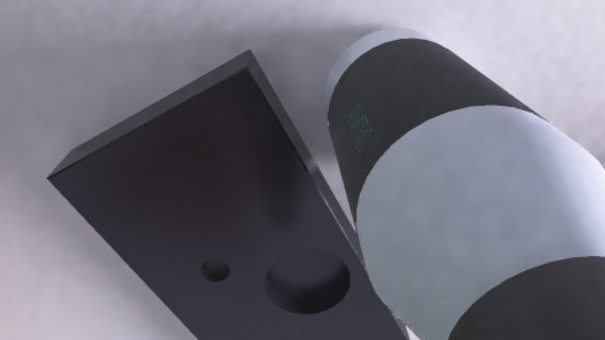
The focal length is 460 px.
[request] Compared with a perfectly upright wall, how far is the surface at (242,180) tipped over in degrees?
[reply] 90
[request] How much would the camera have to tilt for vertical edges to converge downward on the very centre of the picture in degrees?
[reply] 28
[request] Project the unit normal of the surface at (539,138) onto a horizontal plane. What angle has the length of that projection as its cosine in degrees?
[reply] 20
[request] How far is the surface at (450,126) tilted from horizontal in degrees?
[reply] 90
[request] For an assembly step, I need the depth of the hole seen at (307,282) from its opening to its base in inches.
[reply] 0.3
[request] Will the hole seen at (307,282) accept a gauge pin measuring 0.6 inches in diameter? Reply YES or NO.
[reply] YES
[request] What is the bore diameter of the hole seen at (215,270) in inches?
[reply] 0.4
